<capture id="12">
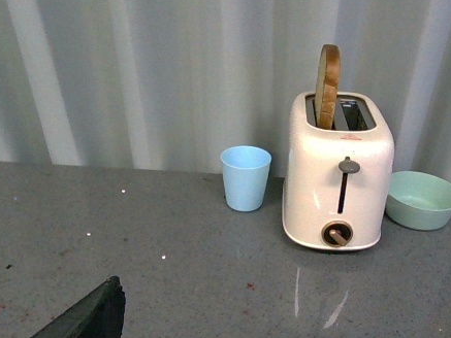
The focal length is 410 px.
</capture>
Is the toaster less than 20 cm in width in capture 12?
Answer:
yes
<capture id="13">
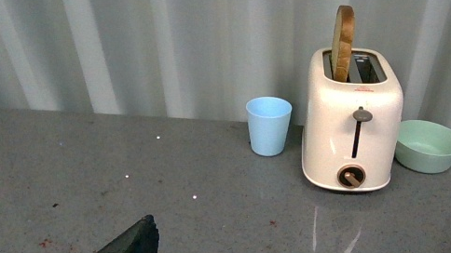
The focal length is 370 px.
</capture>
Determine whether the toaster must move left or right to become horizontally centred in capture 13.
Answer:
left
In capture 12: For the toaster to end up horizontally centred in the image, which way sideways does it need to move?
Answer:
left
